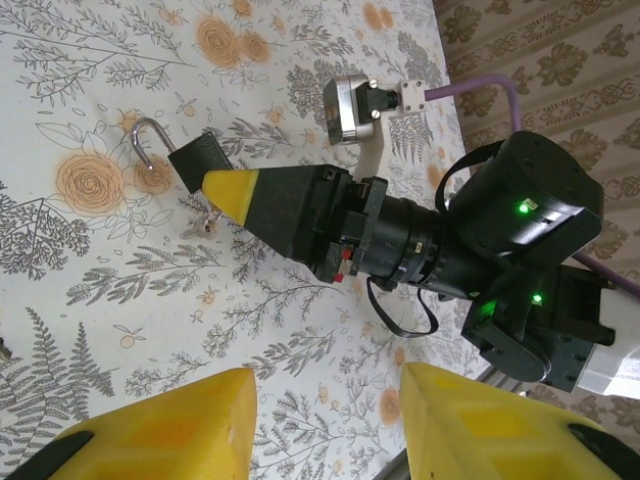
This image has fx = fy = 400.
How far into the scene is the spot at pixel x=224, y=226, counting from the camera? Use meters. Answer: 0.320 meters
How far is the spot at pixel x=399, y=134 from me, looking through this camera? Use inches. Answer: 21.3 inches
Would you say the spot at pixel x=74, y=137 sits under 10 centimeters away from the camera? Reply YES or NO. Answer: NO
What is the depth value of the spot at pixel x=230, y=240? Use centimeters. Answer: 32.2 centimeters
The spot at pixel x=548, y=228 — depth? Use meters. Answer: 0.217 meters
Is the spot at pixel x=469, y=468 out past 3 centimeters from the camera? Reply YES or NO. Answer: YES
